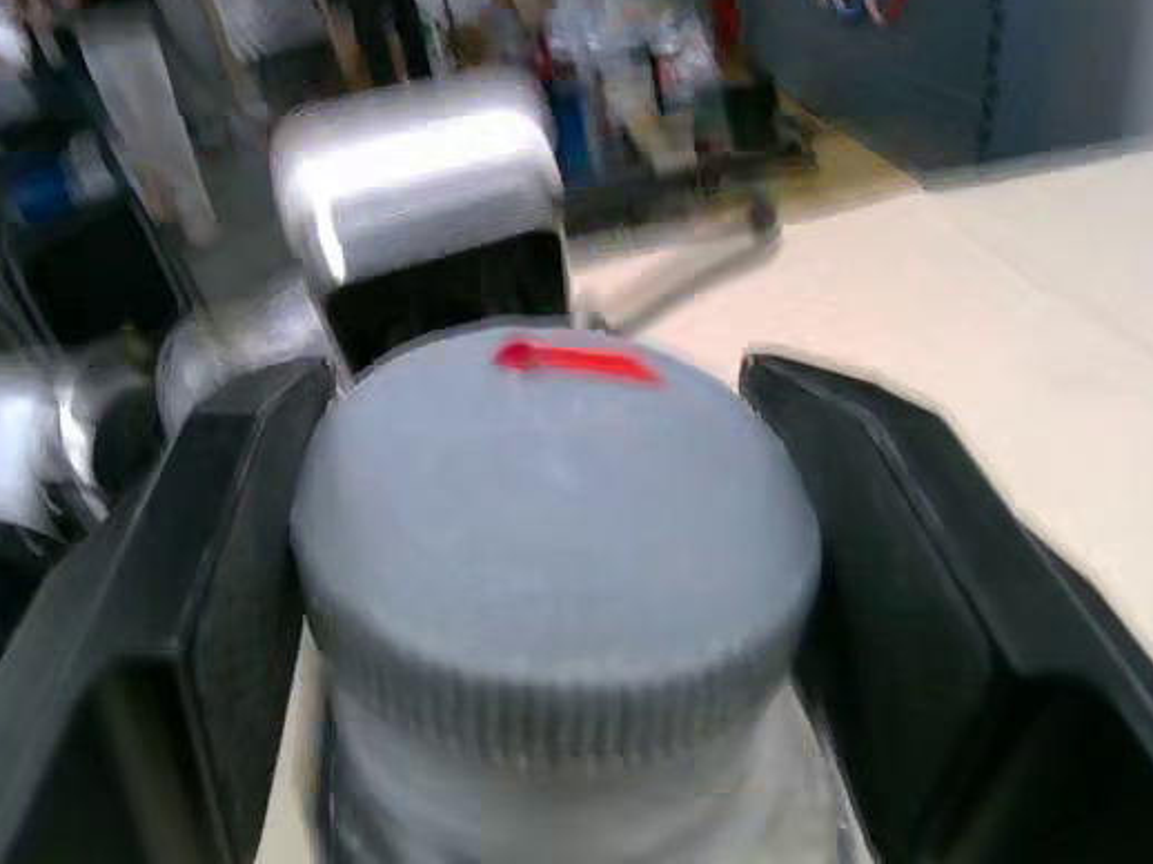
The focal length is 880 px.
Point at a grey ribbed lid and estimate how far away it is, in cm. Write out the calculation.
Location: (557, 562)
Opposite edges: (308, 461), (795, 635)
Apparent size = √((795 - 308)² + (635 - 461)²) = 517 px
Actual size ≈ 4.4 cm
Distance = focal length · actual size / apparent size = 880 · 4.4 / 517 = 7.5 cm
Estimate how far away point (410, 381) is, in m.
0.088
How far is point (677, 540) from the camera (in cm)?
7.2
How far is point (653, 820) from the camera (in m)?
0.070
